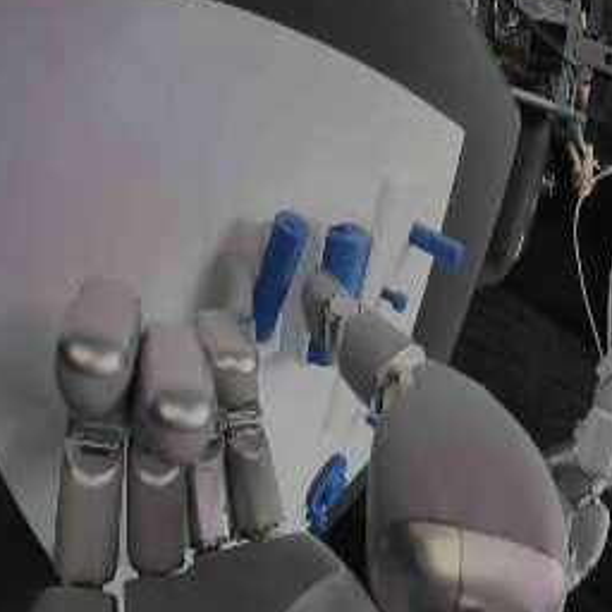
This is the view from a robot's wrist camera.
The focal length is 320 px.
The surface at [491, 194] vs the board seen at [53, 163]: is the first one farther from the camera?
yes
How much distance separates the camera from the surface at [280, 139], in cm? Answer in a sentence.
The estimated depth of the surface at [280, 139] from the camera is 13.3 centimeters.
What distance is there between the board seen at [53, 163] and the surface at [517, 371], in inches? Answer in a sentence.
Measured point to point, the board seen at [53, 163] and the surface at [517, 371] are 88.0 inches apart.
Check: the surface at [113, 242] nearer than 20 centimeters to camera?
yes
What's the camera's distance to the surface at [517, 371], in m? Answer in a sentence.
The z-distance from the camera to the surface at [517, 371] is 1.764 meters.
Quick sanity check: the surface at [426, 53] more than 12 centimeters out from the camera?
yes
